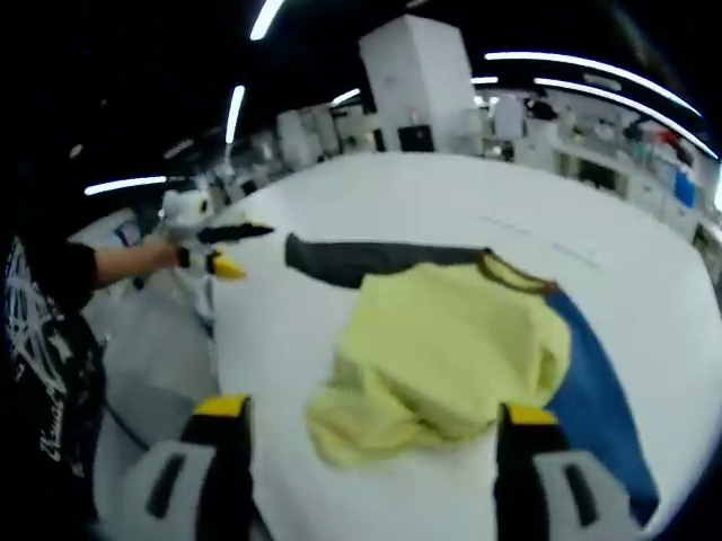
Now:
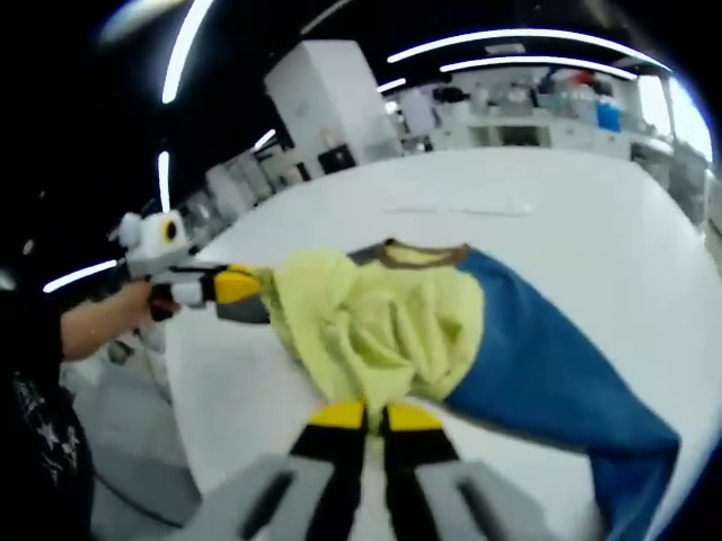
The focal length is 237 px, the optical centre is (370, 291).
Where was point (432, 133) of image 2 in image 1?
[516, 142]
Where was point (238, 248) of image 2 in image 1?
[307, 198]
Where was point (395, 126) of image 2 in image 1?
[481, 123]
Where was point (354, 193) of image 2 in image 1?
[442, 182]
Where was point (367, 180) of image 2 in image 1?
[451, 174]
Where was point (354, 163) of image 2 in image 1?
[433, 148]
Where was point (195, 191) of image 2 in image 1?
[263, 129]
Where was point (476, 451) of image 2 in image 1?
hidden
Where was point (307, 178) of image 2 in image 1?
[382, 148]
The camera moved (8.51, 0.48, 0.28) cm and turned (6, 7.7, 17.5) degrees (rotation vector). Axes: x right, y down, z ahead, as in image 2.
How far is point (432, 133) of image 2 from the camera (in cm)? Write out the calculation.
In image 1: (516, 142)
Lens distortion: too large to triangulate
Estimated depth ~ 189.3 cm
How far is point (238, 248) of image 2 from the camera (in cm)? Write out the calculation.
In image 1: (307, 198)
Lens distortion: too large to triangulate
Estimated depth ~ 83.0 cm
